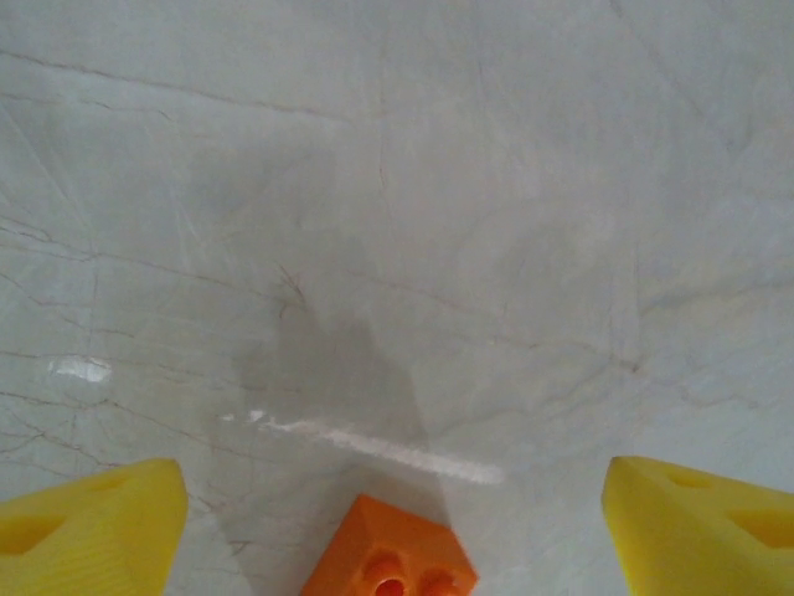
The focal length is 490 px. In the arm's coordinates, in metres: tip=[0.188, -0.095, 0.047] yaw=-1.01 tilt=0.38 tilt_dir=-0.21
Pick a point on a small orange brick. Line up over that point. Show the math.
Small orange brick: at (387, 551)
Where the gripper would land: (357, 414)
Gap right in the image ≈ 0.004 m
Gap up in the image ≈ -0.028 m
Image right, in the arm's axes = (cos(yaw), sin(yaw)) = (cos(-1.01), sin(-1.01)) = (0.532, -0.847)
Image up, in the arm's axes = (-sin(yaw), cos(yaw)) = (0.847, 0.532)
Move = gap right × image right + gap up × image up = 0.004 × (0.532, -0.847) + (-0.028) × (0.847, 0.532) = (-0.022, -0.018) m
Target = tip + move = (0.188, -0.095) + (-0.022, -0.018) = (0.166, -0.113) m
Length of the move = √((-0.022)² + (-0.018)²) = 0.028 m
Already lined up (within 0.02 m)? 0.028 ≥ 0.02, so no
